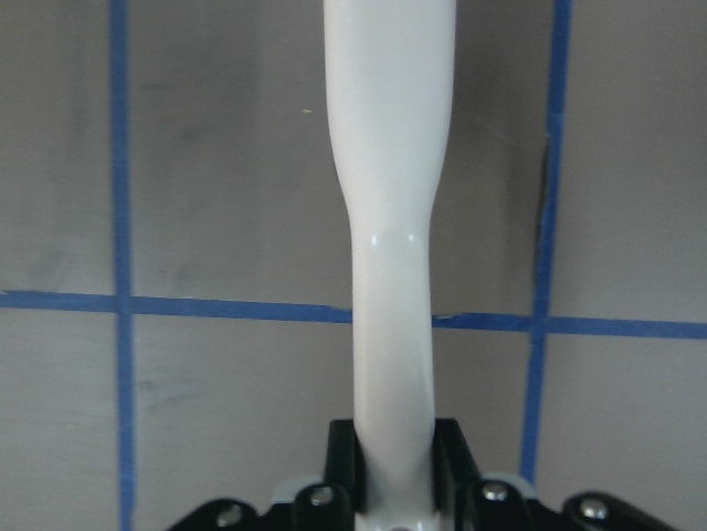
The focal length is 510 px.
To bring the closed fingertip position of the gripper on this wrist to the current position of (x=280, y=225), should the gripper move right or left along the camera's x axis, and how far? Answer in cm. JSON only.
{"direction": "left", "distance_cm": 5.6}

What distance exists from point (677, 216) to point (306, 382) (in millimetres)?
232

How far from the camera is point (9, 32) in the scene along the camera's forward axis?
0.277 metres

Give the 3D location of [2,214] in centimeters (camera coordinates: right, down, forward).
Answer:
(-20.4, -2.7, 29.0)

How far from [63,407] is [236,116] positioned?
0.201 m

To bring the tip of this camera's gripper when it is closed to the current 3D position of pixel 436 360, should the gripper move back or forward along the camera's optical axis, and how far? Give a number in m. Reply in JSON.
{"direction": "forward", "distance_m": 0.140}

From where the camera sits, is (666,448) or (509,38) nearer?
(509,38)

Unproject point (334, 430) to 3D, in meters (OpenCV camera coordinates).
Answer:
(-0.008, 0.050, 0.150)

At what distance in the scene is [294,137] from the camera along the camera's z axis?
0.932ft

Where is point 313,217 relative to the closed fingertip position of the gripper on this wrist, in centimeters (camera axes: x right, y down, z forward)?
(-3.7, -8.5, 13.0)

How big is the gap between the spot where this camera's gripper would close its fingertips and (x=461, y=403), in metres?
0.153

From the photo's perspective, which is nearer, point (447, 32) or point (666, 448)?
point (447, 32)

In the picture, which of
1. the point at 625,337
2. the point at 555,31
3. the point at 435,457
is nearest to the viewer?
the point at 435,457

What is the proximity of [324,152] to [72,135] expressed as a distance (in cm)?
14.1

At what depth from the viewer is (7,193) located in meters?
0.288

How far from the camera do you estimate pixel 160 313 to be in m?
0.297

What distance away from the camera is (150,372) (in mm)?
302

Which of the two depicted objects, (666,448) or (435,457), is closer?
(435,457)

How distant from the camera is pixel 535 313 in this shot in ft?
0.966

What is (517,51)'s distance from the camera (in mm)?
275

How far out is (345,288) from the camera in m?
0.295

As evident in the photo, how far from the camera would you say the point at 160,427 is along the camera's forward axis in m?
0.306

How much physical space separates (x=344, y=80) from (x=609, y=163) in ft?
0.632

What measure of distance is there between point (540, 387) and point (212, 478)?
20.4 cm

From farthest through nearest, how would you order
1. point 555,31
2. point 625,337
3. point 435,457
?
point 625,337, point 555,31, point 435,457

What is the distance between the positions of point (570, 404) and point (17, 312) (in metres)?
0.330

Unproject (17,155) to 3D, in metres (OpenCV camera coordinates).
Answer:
(-0.193, -0.060, 0.286)
